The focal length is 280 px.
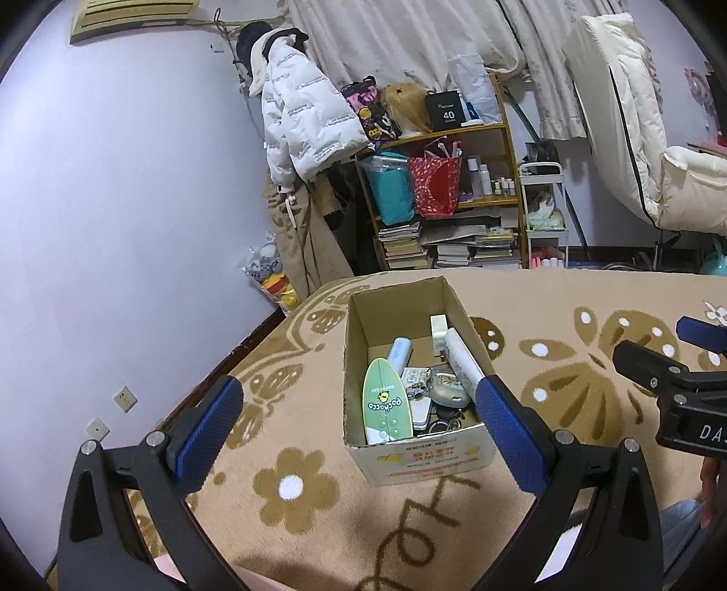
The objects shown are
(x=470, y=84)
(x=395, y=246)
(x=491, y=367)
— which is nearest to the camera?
(x=491, y=367)

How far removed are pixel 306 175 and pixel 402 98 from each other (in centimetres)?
54.5

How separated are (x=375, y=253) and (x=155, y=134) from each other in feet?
4.142

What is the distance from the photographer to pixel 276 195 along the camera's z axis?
1.179 m

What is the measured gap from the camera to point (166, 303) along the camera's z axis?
0.992 meters

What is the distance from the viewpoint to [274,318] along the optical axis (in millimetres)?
1483

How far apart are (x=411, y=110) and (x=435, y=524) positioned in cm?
128.7

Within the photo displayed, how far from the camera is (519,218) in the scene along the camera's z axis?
1.040m

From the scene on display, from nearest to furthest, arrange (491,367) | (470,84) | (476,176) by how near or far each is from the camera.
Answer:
(491,367) < (470,84) < (476,176)

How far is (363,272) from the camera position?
149.2cm

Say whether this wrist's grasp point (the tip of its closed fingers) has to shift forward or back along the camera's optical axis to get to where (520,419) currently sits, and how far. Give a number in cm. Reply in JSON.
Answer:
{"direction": "back", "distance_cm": 6.0}

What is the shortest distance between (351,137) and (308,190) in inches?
15.61

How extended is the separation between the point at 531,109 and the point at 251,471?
1581mm

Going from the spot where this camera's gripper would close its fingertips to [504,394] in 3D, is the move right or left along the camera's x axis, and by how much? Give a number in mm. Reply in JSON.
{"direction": "right", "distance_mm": 52}

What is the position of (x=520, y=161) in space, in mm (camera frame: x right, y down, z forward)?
(761, -644, 1058)

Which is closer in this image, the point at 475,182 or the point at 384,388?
the point at 384,388

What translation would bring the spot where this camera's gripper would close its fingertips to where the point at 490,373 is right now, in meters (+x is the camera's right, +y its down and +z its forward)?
(0.124, 0.036, 0.107)

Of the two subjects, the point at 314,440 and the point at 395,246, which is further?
the point at 395,246

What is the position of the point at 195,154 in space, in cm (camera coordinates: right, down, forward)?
(-79.3, -68.7, 106.0)

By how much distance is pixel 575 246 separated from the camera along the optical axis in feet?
3.787

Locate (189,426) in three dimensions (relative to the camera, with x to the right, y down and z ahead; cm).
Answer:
(-5.2, 4.0, 6.8)

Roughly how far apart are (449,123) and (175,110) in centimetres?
126.4

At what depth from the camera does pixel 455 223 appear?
1213mm

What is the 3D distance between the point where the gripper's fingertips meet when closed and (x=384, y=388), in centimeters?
19.8

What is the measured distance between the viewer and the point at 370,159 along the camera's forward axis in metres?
1.093

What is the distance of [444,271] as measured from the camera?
64.7 cm

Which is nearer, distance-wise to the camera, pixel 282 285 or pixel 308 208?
pixel 308 208
